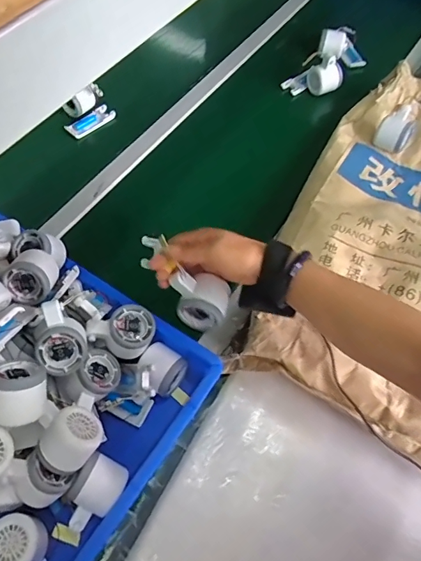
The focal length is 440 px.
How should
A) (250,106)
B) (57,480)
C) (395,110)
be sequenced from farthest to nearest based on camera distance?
(250,106) → (395,110) → (57,480)

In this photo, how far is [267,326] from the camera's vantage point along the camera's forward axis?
1.943 feet

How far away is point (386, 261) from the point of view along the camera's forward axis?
2.104 feet

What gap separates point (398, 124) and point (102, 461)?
75.4 centimetres

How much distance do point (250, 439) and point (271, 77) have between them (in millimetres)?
755

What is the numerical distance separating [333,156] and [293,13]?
21.71 inches

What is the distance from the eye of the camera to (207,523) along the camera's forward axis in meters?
0.540

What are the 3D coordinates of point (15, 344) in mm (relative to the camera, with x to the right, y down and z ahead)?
(-234, 77, 513)

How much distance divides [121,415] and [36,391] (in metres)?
0.153

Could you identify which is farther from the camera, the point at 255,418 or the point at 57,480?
the point at 255,418

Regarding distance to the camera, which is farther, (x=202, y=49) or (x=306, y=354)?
(x=202, y=49)

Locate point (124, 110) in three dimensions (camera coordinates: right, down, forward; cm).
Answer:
(-18.1, -35.6, 91.1)

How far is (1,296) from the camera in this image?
0.508 m

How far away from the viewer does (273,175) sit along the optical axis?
35.09 inches

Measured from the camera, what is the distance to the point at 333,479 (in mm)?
563

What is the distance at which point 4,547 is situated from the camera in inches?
17.97

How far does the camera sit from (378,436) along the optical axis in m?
0.562

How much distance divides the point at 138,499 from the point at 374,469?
29.4 cm

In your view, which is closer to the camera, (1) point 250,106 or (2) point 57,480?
(2) point 57,480

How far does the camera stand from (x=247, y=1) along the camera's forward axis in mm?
1408

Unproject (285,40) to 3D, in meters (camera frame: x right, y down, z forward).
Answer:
(0.174, -0.565, 1.046)

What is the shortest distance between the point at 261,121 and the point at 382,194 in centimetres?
30.6

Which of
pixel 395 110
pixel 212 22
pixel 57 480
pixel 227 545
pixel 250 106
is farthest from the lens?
pixel 212 22
